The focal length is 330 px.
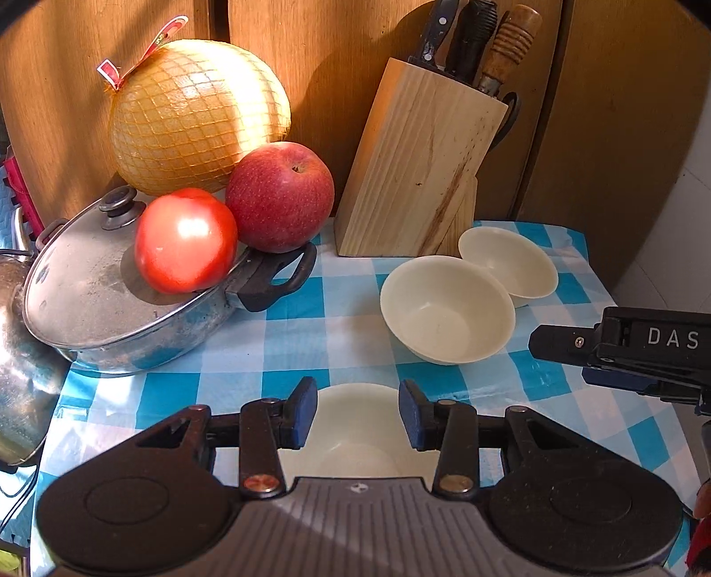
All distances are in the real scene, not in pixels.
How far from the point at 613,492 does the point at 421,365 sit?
0.230 m

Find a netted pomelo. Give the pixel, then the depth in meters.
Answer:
[196,116], 0.174 meters

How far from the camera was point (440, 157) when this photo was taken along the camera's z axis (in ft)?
0.940

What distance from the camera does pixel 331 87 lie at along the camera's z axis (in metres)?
0.289

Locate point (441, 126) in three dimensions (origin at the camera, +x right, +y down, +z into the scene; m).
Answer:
(0.075, -0.166, 0.263)

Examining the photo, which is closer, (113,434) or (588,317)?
(113,434)

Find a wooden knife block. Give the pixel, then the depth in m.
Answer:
(418,169), 0.295 m

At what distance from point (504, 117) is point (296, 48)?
0.721ft

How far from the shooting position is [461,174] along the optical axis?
0.301m

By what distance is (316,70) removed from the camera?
272mm

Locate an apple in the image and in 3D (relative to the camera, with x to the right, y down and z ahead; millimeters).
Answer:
(280, 195), at (-51, -73, 204)

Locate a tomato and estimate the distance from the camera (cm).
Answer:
[187, 240], 16.5 cm

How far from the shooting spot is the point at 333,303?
0.318 m

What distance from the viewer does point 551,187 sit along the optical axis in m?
0.396

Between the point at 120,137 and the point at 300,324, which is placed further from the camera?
the point at 300,324

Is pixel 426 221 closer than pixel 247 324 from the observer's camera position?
No

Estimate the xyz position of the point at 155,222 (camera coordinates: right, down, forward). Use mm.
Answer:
(-115, -49, 157)

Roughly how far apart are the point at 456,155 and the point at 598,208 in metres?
0.334

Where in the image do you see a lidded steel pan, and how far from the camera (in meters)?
[111,302], 0.185 meters

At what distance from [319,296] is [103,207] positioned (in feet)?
0.736

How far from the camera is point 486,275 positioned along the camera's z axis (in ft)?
0.942

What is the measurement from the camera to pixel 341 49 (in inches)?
10.11
